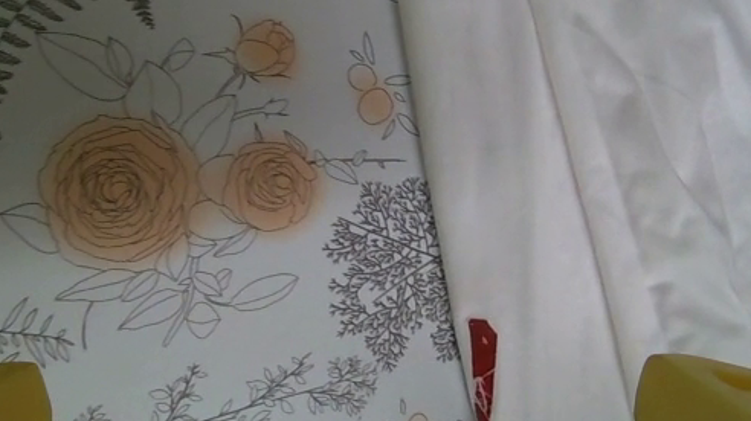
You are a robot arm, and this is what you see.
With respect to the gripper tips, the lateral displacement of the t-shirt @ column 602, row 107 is 0.102 m right.
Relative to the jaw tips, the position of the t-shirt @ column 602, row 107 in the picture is higher.
